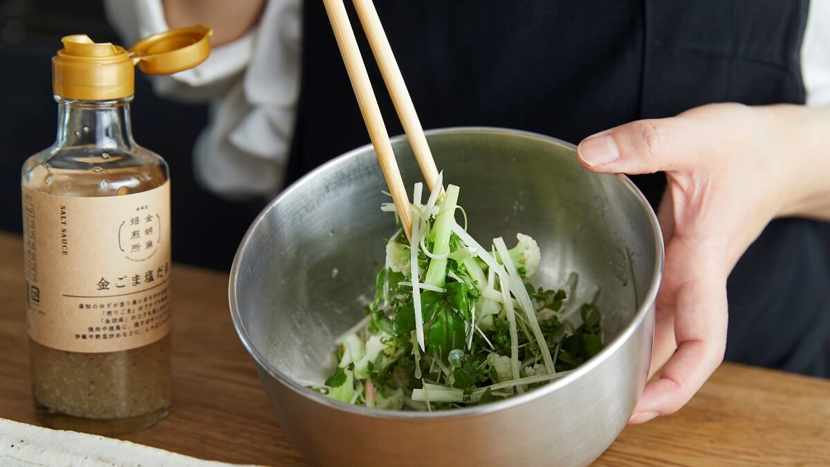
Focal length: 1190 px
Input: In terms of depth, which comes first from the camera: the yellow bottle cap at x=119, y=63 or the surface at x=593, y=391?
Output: The surface at x=593, y=391.
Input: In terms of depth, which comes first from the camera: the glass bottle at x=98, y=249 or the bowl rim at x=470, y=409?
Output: The bowl rim.
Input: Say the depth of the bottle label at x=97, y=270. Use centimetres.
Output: 50.7 centimetres.
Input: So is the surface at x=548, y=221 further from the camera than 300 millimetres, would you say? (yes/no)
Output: Yes.
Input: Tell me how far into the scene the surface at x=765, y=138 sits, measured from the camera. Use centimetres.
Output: 57.6 centimetres.
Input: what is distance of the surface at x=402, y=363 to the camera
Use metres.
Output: 0.526 metres.
